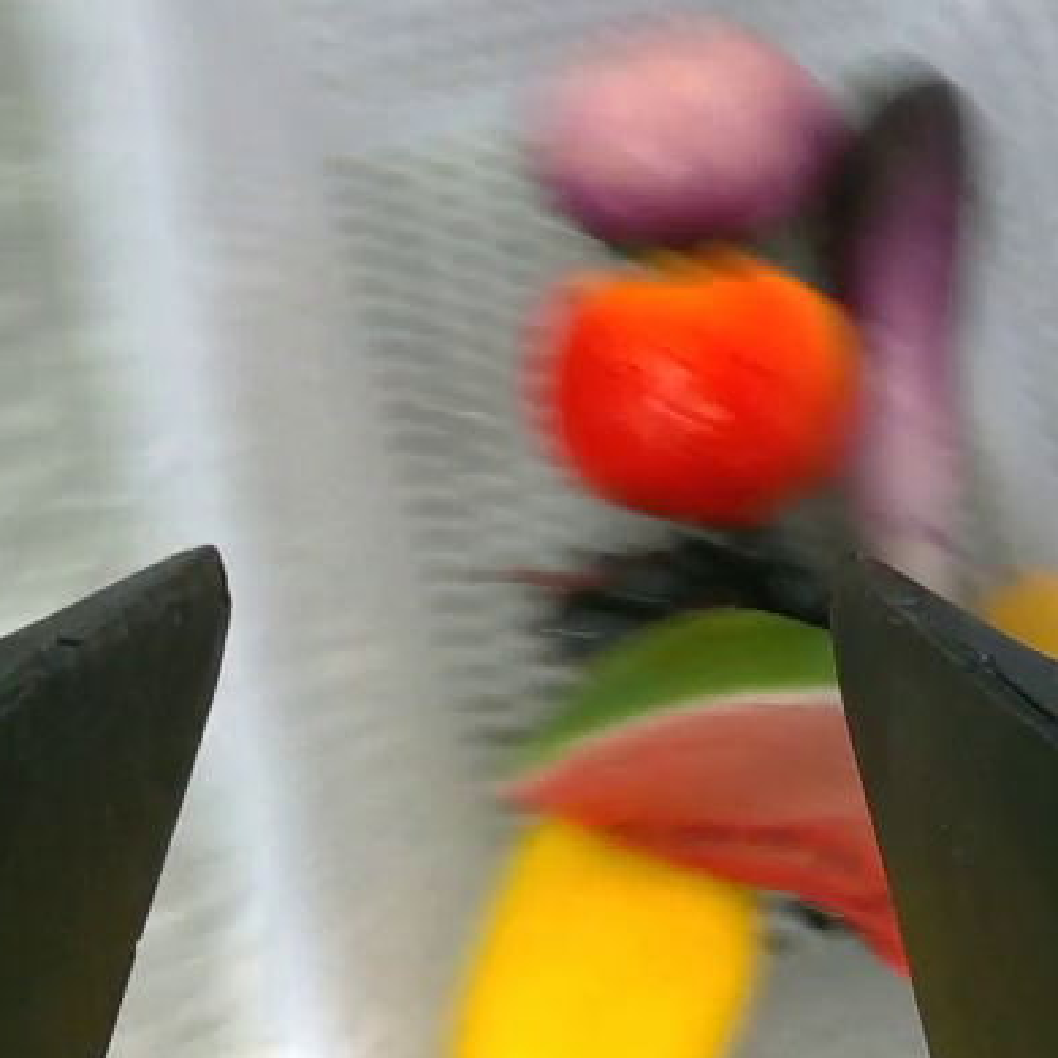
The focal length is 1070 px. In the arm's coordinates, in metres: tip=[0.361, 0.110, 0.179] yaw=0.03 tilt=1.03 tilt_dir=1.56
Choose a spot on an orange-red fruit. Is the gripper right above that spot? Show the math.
Orange-red fruit: at (701, 381)
Going straight down, the gripper lands at: (507, 602)
Gap right in the picture ≈ 0.045 m
Gap up in the picture ≈ 0.051 m
Picture right, in the arm's axes = (cos(yaw), sin(yaw)) = (cos(0.03), sin(0.03)) = (1.000, 0.030)
Picture up, in the arm's axes = (-sin(yaw), cos(yaw)) = (-0.030, 1.000)
Move = gap right × picture right + gap up × picture up = 0.045 × (1.000, 0.030) + 0.051 × (-0.030, 1.000) = (0.043, 0.052) m
Goal = tip + move = (0.361, 0.110) + (0.043, 0.052) = (0.404, 0.162) m
Length of the move = √(0.043² + 0.052²) = 0.067 m
Lined up (within 0.02 m)? 0.067 ≥ 0.02, so no
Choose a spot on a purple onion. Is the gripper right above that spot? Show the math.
Purple onion: at (682, 131)
Going straight down, the gripper lands at: (507, 602)
Gap right in the picture ≈ 0.041 m
Gap up in the picture ≈ 0.116 m
Picture right, in the arm's axes = (cos(yaw), sin(yaw)) = (cos(0.03), sin(0.03)) = (1.000, 0.030)
Picture up, in the arm's axes = (-sin(yaw), cos(yaw)) = (-0.030, 1.000)
Move = gap right × picture right + gap up × picture up = 0.041 × (1.000, 0.030) + 0.116 × (-0.030, 1.000) = (0.038, 0.117) m
Goal = tip + move = (0.361, 0.110) + (0.038, 0.117) = (0.399, 0.227) m
Length of the move = √(0.038² + 0.117²) = 0.123 m
Lined up (within 0.02 m)? 0.123 ≥ 0.02, so no
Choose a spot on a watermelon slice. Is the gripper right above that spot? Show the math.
Watermelon slice: at (717, 766)
Going straight down, the gripper lands at: (507, 602)
Gap right in the picture ≈ 0.044 m
Gap up in the picture ≈ -0.036 m
Picture right, in the arm's axes = (cos(yaw), sin(yaw)) = (cos(0.03), sin(0.03)) = (1.000, 0.030)
Picture up, in the arm's axes = (-sin(yaw), cos(yaw)) = (-0.030, 1.000)
Move = gap right × picture right + gap up × picture up = 0.044 × (1.000, 0.030) + (-0.036) × (-0.030, 1.000) = (0.045, -0.035) m
Goal = tip + move = (0.361, 0.110) + (0.045, -0.035) = (0.406, 0.075) m
Length of the move = √(0.045² + (-0.035)²) = 0.057 m
Lined up (within 0.02 m)? 0.057 ≥ 0.02, so no
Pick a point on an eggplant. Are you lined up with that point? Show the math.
Eggplant: at (907, 253)
Going straight down, the gripper lands at: (507, 602)
Gap right in the picture ≈ 0.105 m
Gap up in the picture ≈ 0.091 m
Picture right, in the arm's axes = (cos(yaw), sin(yaw)) = (cos(0.03), sin(0.03)) = (1.000, 0.030)
Picture up, in the arm's axes = (-sin(yaw), cos(yaw)) = (-0.030, 1.000)
Move = gap right × picture right + gap up × picture up = 0.105 × (1.000, 0.030) + 0.091 × (-0.030, 1.000) = (0.102, 0.094) m
Goal = tip + move = (0.361, 0.110) + (0.102, 0.094) = (0.463, 0.204) m
Length of the move = √(0.102² + 0.094²) = 0.139 m
Lined up (within 0.02 m)? 0.139 ≥ 0.02, so no
